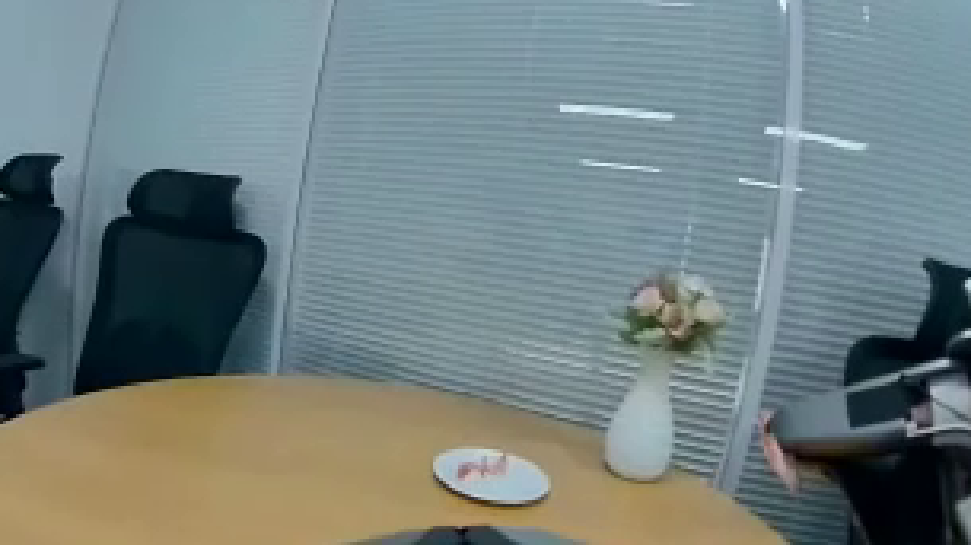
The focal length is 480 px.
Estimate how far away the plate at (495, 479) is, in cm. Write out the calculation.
True size ≈ 15.5 cm
Opposite edges: (433, 467), (549, 487)
Apparent size = √((549 − 433)² + (487 − 467)²) = 118 px
Distance = focal length × true size / apparent size = 480 × 15.5 / 118 = 63.1 cm
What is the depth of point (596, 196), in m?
0.932
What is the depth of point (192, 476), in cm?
48.7
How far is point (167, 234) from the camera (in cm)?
117.3
